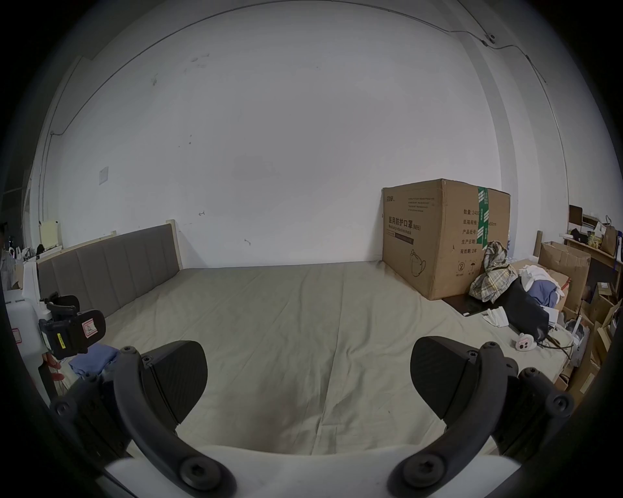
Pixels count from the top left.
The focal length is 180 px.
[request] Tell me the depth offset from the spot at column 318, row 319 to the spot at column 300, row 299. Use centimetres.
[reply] roughly 14.3 cm
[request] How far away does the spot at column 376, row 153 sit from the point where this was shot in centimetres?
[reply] roughly 106.6 cm
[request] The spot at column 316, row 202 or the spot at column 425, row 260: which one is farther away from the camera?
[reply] the spot at column 316, row 202
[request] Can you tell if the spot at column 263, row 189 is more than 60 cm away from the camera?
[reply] yes
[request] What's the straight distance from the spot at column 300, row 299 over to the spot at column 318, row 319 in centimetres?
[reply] roughly 16.2 cm
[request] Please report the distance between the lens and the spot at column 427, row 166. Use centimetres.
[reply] roughly 107.9 cm
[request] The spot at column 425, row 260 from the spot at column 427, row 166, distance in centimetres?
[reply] roughly 82.5 cm
